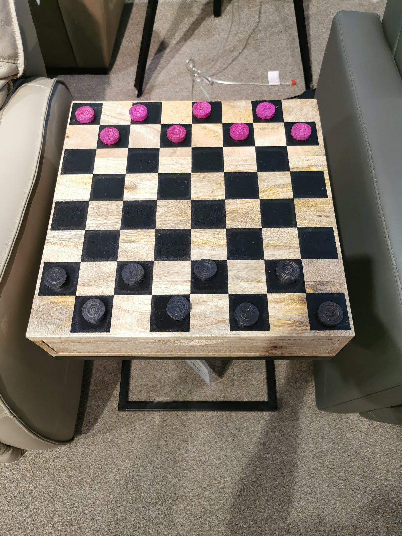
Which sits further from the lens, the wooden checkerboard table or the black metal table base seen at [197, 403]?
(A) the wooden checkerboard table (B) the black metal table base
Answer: (B)
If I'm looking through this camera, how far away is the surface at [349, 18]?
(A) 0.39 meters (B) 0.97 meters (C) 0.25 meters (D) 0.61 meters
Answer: (B)
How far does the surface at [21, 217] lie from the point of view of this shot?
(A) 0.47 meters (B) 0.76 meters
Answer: (B)
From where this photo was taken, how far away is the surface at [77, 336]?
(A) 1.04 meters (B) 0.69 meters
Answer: (B)
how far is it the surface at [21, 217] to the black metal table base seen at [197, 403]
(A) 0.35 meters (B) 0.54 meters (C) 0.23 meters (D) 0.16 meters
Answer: (B)
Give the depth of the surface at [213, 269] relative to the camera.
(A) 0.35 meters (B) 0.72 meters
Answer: (B)
